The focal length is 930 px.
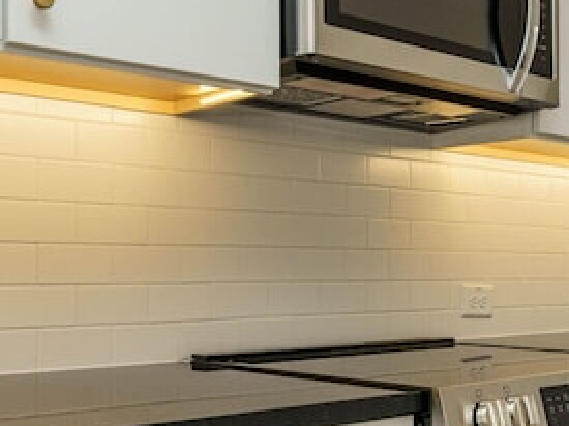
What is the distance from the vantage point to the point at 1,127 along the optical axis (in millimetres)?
1726

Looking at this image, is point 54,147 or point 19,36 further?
point 54,147

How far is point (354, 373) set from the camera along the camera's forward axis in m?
1.71

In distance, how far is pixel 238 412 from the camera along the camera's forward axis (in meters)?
1.24

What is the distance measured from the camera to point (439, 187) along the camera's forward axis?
2.46m

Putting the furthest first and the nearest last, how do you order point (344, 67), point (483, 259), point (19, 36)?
1. point (483, 259)
2. point (344, 67)
3. point (19, 36)

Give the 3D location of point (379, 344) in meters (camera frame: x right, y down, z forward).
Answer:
(0.23, 0.32, 2.25)

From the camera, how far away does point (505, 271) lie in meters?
2.62

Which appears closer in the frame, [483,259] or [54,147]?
[54,147]

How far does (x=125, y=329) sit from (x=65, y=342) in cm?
13

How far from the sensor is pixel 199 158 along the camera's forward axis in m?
1.99

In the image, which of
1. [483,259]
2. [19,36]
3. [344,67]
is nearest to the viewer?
[19,36]

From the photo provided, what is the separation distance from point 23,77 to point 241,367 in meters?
0.67

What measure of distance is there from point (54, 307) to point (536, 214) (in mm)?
1536

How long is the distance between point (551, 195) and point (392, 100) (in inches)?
38.3

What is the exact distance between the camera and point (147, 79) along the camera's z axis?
1.63 meters

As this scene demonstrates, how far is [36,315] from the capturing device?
5.68 feet

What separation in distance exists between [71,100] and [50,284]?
0.35 meters

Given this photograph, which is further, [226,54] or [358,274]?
[358,274]

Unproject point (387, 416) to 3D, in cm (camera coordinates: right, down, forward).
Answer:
(16, 32, 143)

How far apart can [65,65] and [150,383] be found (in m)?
0.53

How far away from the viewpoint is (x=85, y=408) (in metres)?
1.28

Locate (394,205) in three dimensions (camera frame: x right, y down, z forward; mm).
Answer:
(278, -17, 2350)
